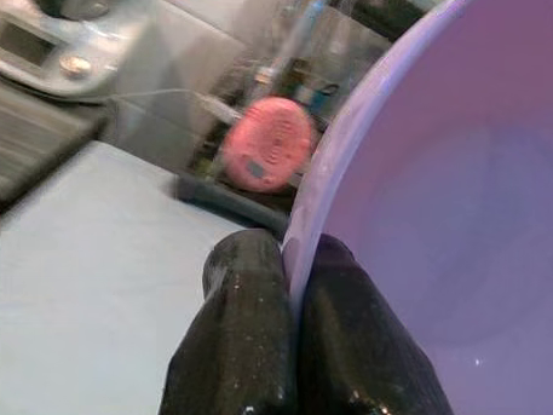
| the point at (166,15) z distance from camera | 100.0 cm |
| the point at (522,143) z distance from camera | 13.0 cm |
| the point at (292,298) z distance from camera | 7.3 cm |
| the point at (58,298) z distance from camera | 31.8 cm |
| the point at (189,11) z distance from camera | 100.7 cm |
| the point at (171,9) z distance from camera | 99.8 cm |
